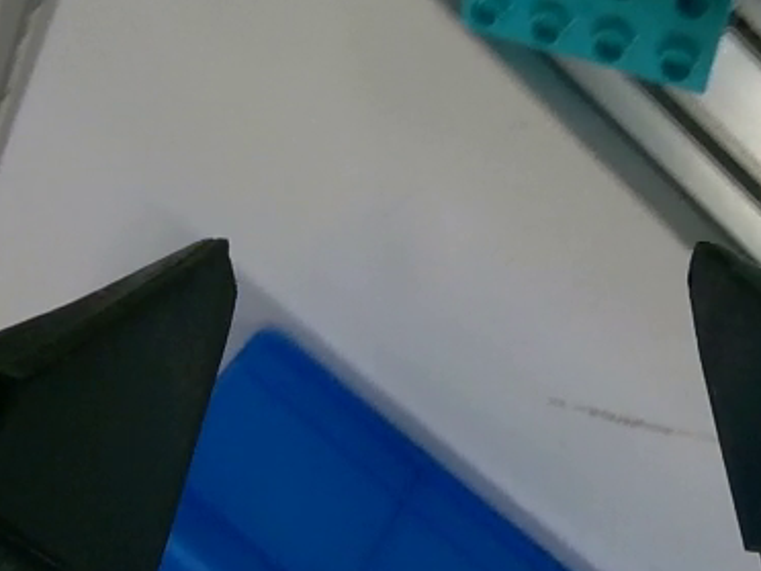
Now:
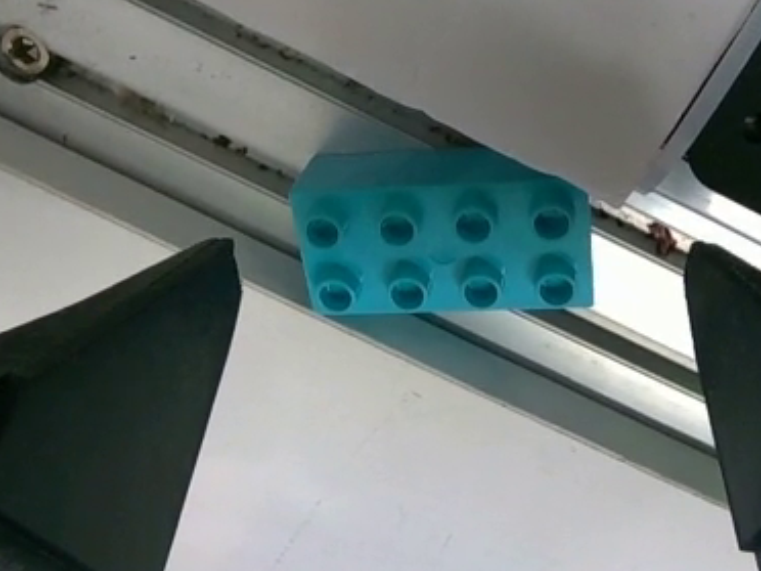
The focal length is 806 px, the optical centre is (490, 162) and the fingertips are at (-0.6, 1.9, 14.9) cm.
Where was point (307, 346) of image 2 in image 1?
[446, 52]
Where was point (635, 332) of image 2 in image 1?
[730, 135]
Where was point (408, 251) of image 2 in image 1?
out of view
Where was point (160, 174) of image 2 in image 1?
out of view
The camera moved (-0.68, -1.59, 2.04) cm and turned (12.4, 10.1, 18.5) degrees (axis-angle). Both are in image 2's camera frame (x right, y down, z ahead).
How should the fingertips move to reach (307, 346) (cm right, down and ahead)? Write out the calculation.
Match in image 1: (446, 52)
Lens distortion: small
Without the rotation = (446, 52) rotated by (-12.4, -10.1, -18.5) degrees = (298, 268)
Parallax in y = 268 - 346 = -78 px
Pixels from centre = 268 - 162 = 106 px
Depth = (focal length * move down - pixels from centre * move ahead) / parallax = (806 * (-1.59) - 106 * 2.04) / (-78) = (-1281.54 - 216.24) / (-78) = -1497.78 / (-78) = 19.2 cm
Right of the camera = (x - centre x) * depth / focal length = (307 - 490) * 19.2 / 806 = -4.4 cm
Down from the camera = (y - centre y) * depth / focal length = (346 - 162) * 19.2 / 806 = 4.4 cm
Offset = (right, down, depth) - fingertips = (-4.4, 4.4, 19.2) - (-0.6, 1.9, 14.9) = (-3.8, 2.5, 4.3) cm
Between the fingers? no
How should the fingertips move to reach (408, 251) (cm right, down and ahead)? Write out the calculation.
Match in image 1: out of view, so can't triangulate
Depth: about 17.2 cm
Right of the camera = (x - centre x) * depth / focal length = (408 - 490) * 17.2 / 806 = -1.7 cm
Down from the camera = (y - centre y) * depth / focal length = (251 - 162) * 17.2 / 806 = 1.9 cm
Offset = (right, down, depth) - fingertips = (-1.7, 1.9, 17.2) - (-0.6, 1.9, 14.9) = (-1.1, 0.0, 2.3) cm
Between the fingers? maybe
